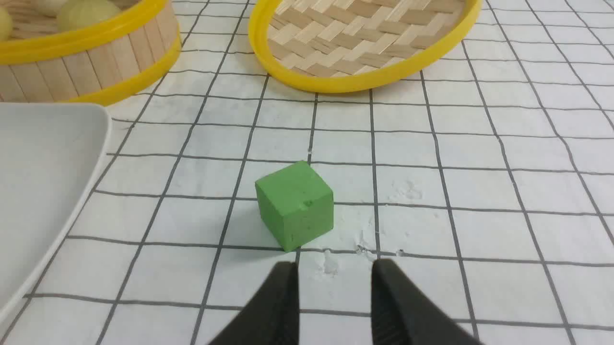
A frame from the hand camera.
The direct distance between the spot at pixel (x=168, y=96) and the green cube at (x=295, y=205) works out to 0.19 m.
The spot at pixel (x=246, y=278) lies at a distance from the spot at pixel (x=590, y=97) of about 0.31 m.
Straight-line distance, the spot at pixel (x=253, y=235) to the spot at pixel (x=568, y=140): 0.23 m.
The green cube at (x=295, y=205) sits 0.23 m from the camera.
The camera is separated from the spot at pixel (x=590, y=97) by 0.35 m.
